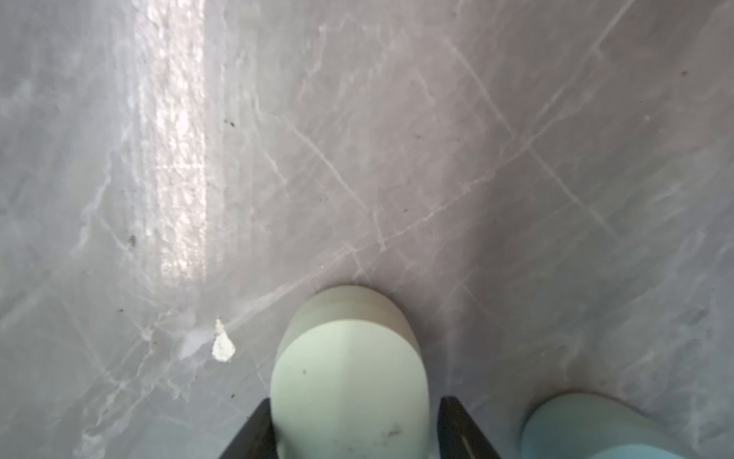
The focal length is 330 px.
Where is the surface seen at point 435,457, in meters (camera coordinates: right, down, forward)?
(0.025, 0.078, 0.121)

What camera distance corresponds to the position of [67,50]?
0.259 feet

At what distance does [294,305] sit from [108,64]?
3.03 inches

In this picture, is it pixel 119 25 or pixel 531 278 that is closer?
pixel 119 25

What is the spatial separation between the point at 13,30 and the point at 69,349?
0.08m

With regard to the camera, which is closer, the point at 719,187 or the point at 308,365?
the point at 308,365

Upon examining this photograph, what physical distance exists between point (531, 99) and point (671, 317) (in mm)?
86

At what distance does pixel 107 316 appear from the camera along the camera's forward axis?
98 mm

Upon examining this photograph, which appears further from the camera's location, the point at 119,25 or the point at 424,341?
the point at 424,341

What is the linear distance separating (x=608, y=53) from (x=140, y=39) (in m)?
0.12

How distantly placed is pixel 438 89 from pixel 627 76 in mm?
52

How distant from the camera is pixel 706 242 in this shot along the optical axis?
0.345ft

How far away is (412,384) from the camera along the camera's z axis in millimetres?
81

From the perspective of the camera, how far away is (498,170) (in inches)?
3.71

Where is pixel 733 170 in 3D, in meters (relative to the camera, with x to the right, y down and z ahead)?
(0.109, -0.016, 0.099)

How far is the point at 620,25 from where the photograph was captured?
0.09 m

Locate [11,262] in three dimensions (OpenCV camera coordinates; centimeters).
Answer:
(-10.2, 0.9, 9.2)

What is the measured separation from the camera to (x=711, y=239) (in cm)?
10.5

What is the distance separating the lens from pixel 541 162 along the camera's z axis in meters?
0.10

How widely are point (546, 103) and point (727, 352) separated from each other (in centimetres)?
10.8

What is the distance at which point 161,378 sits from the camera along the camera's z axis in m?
0.10
